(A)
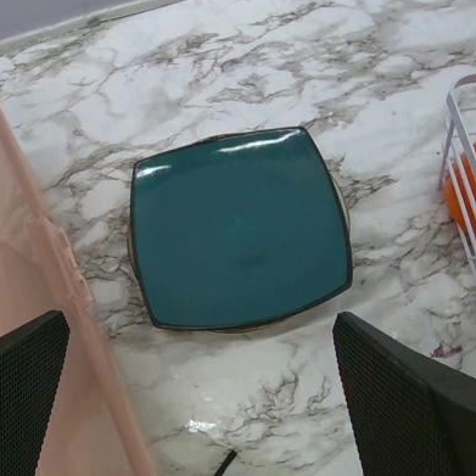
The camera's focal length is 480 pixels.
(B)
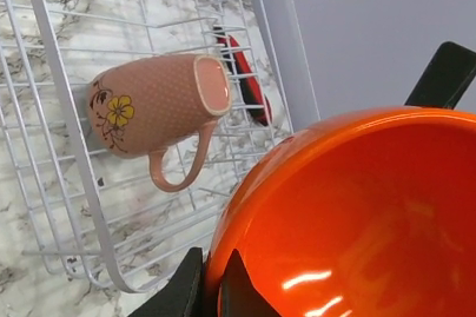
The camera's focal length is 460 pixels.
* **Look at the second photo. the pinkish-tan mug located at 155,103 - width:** 11 cm
